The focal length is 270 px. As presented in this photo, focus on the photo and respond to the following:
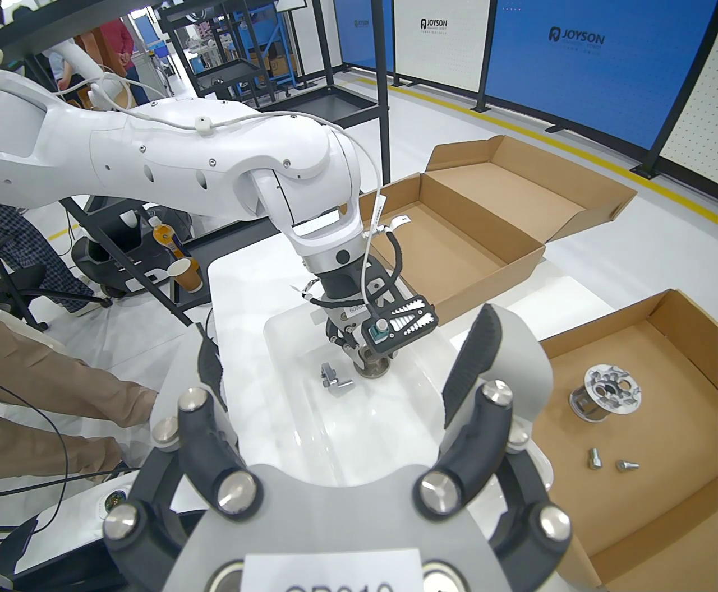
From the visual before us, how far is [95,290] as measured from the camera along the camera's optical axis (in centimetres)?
157.6

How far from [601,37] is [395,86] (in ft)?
6.846

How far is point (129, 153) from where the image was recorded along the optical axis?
0.213 meters

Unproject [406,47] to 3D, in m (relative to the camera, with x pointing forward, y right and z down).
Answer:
(2.531, 0.549, -2.473)

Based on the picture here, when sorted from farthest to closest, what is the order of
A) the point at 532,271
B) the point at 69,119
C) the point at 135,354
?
the point at 135,354
the point at 532,271
the point at 69,119

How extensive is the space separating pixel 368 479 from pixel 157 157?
0.385 metres

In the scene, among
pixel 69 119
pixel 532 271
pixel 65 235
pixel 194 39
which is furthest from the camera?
pixel 194 39

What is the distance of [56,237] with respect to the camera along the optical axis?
6.711ft

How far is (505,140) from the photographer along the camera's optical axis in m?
0.601

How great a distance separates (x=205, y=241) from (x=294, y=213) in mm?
1130

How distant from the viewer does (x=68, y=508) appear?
0.478 m

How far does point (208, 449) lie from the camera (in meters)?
0.065

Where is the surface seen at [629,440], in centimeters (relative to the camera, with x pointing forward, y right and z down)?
(27.8, 31.4, 16.6)

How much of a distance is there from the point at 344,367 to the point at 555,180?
56.4 cm

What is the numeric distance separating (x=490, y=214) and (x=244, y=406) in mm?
504

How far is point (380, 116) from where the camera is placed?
2.282 feet

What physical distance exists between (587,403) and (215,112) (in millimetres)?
473

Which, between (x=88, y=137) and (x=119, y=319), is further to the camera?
(x=119, y=319)

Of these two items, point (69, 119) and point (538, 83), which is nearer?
point (69, 119)

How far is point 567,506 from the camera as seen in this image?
0.259m

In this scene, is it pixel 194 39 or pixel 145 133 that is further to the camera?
pixel 194 39

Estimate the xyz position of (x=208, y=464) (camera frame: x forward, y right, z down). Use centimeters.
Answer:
(6.3, -3.4, 4.1)

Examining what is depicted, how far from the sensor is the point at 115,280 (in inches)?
54.29
